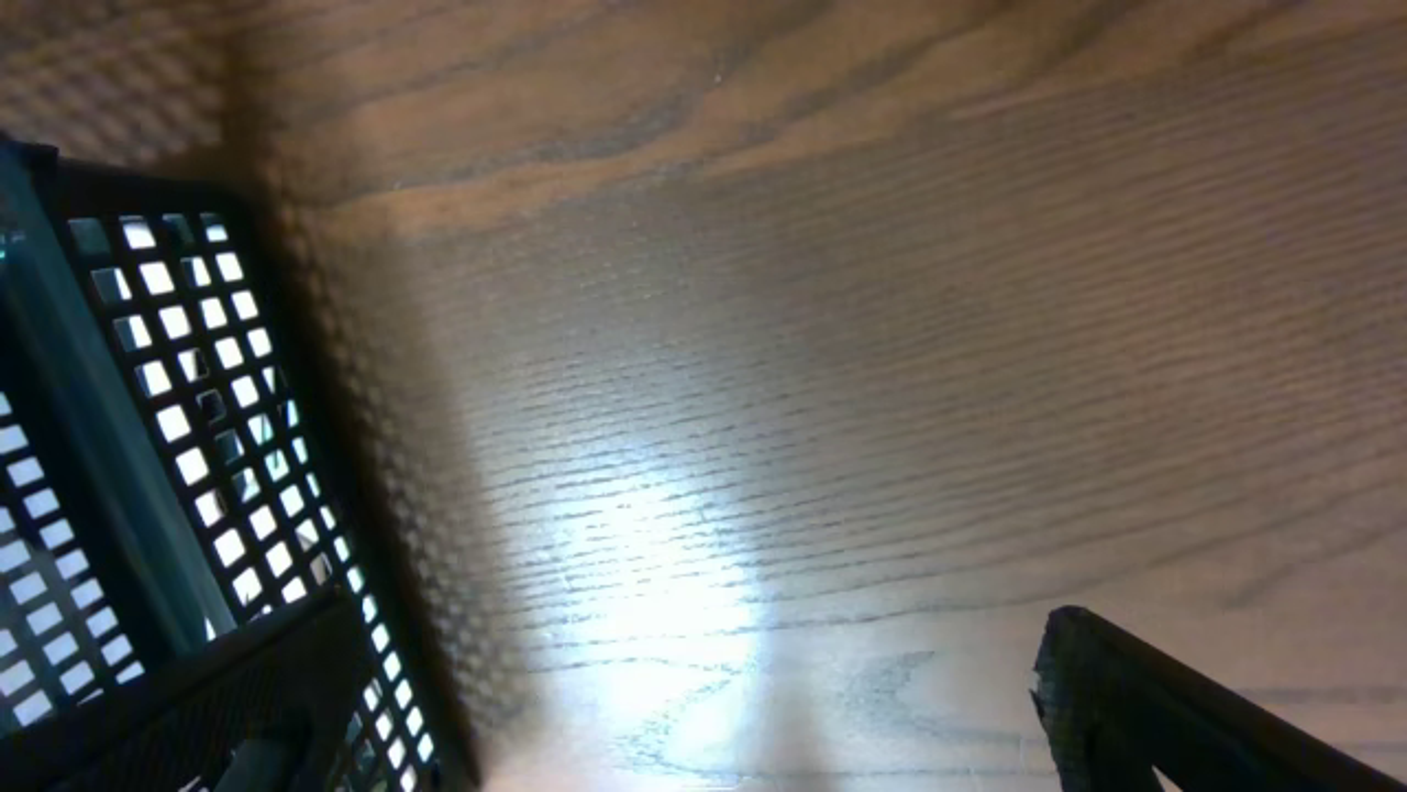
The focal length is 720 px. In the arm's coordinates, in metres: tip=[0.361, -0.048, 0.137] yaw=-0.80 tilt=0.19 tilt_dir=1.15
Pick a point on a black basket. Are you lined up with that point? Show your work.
Black basket: at (179, 526)
Spot straight below the gripper: (730, 384)
Error right in the picture ≈ -0.135 m
Error up in the picture ≈ -0.020 m
Picture right, in the arm's axes = (cos(yaw), sin(yaw)) = (cos(-0.80), sin(-0.80)) = (0.697, -0.717)
Picture up, in the arm's axes = (-sin(yaw), cos(yaw)) = (0.717, 0.697)
Move = error right × picture right + error up × picture up = -0.135 × (0.697, -0.717) + (-0.020) × (0.717, 0.697) = (-0.108, 0.083) m
Goal = tip + move = (0.361, -0.048) + (-0.108, 0.083) = (0.253, 0.035) m
Length of the move = √((-0.108)² + 0.083²) = 0.136 m
Lined up (within 0.02 m)? 0.136 ≥ 0.02, so no
